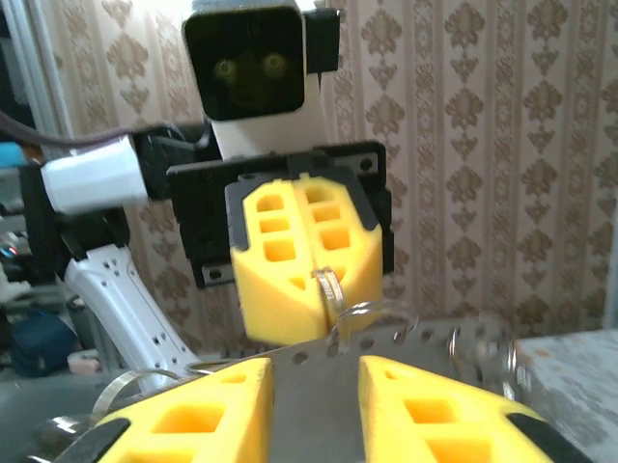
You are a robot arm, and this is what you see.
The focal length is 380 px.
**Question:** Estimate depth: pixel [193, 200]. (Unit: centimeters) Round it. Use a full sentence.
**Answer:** The distance between the lens and pixel [193, 200] is 16 centimeters.

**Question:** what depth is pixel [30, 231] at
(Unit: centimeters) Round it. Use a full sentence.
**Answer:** The estimated depth of pixel [30, 231] from the camera is 41 centimeters.

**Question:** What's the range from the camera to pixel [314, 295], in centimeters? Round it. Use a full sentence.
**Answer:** Pixel [314, 295] lies at roughly 11 centimeters from the camera.

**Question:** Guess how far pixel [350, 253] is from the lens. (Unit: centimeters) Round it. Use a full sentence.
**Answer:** Relative to the camera, pixel [350, 253] sits at a depth of 12 centimeters.

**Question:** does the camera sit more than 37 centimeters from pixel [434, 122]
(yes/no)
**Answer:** Yes.

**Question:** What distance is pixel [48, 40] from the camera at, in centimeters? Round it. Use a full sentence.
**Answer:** Pixel [48, 40] appears at a camera distance of 60 centimeters.

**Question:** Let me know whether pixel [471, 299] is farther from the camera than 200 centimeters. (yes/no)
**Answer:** No.

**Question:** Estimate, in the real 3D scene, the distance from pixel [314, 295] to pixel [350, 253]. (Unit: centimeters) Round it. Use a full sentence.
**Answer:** The 3D distance between pixel [314, 295] and pixel [350, 253] comes to 2 centimeters.

